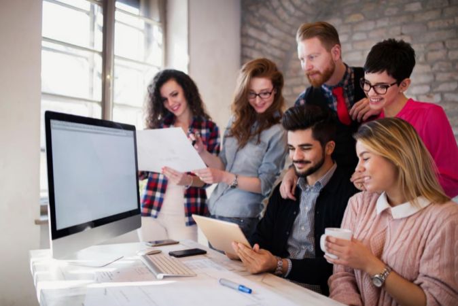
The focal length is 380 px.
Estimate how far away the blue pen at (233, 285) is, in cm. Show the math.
Edges: (218, 280), (252, 292)
True span across the line of sight ≈ 9.5 cm
Span in the image = √((252 - 218)² + (292 - 280)²) = 36 px
Distance from the camera = focal length · true span / span in the image = 380 · 9.5 / 36 = 100.3 cm
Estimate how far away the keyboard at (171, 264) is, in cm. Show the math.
Edges: (141, 256), (195, 275)
True span across the line of sight ≈ 18.1 cm
Span in the image = √((195 - 141)² + (275 - 256)²) = 57 px
Distance from the camera = focal length · true span / span in the image = 380 · 18.1 / 57 = 120.7 cm
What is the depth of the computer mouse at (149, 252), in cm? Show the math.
Edges: (138, 252), (162, 251)
True span across the line of sight ≈ 9.0 cm
Span in the image = √((162 - 138)² + (252 - 251)²) = 24 px
Distance from the camera = focal length · true span / span in the image = 380 · 9.0 / 24 = 142.5 cm
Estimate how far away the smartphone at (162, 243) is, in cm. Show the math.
Edges: (146, 244), (179, 241)
True span across the line of sight ≈ 14.0 cm
Span in the image = √((179 - 146)² + (244 - 241)²) = 33 px
Distance from the camera = focal length · true span / span in the image = 380 · 14.0 / 33 = 161.2 cm
